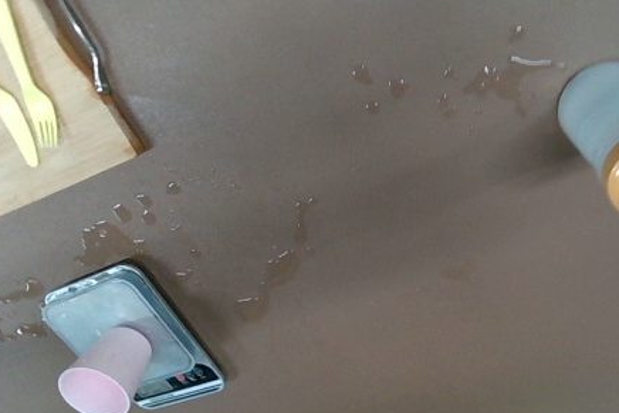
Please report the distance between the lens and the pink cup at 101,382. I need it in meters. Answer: around 0.566 m
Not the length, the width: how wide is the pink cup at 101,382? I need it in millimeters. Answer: around 69 mm
